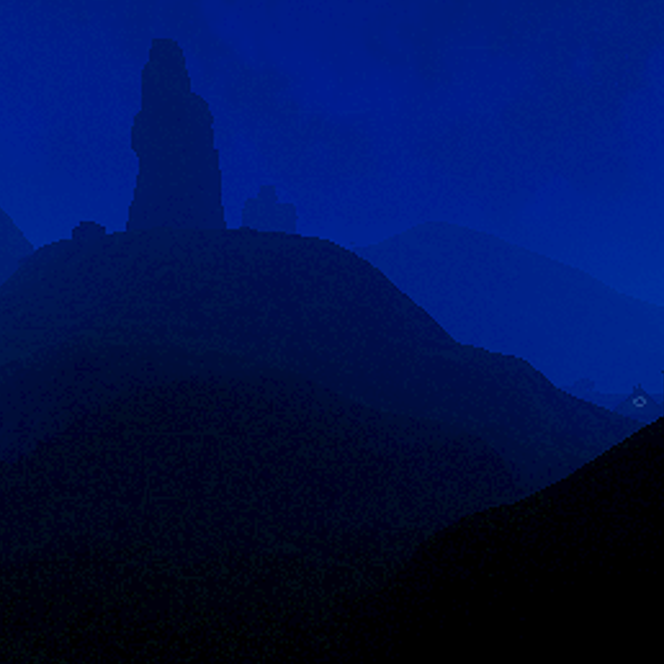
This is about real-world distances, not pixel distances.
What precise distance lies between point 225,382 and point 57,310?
1366 inches

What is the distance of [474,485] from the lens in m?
44.3

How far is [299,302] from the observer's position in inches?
3007

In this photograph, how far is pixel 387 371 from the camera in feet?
219

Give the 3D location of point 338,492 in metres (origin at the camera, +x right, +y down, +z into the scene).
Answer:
(0.31, 7.58, 38.32)

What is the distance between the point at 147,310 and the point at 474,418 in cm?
2843

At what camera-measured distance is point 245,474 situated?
37062 millimetres

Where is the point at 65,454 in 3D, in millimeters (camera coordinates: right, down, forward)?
(-11890, 5476, 36829)

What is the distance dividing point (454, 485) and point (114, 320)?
34.2 meters

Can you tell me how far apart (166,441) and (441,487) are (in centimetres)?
1426

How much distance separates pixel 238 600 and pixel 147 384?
2852cm

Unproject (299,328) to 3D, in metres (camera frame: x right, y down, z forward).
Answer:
(-2.66, -0.27, 69.75)

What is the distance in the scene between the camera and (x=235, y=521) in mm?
32014

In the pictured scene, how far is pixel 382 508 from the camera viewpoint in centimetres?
3759

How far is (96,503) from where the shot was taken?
109ft

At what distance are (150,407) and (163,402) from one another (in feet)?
3.66

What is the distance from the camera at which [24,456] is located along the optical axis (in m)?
39.7

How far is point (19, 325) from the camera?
73071mm

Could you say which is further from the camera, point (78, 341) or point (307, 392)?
point (78, 341)
